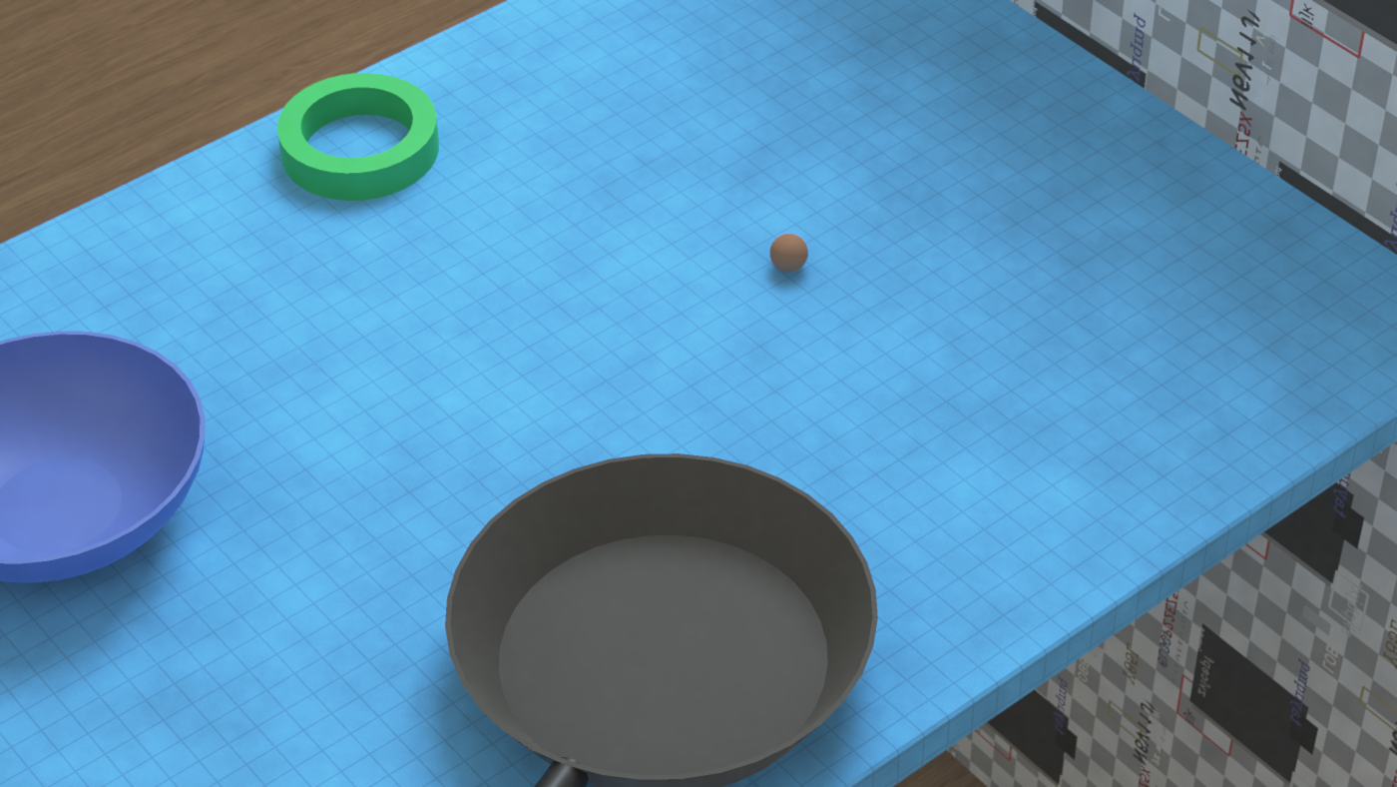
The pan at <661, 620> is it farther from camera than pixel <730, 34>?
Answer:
no
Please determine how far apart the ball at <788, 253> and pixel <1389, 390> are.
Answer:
39 centimetres
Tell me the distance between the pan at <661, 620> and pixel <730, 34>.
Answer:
56 centimetres
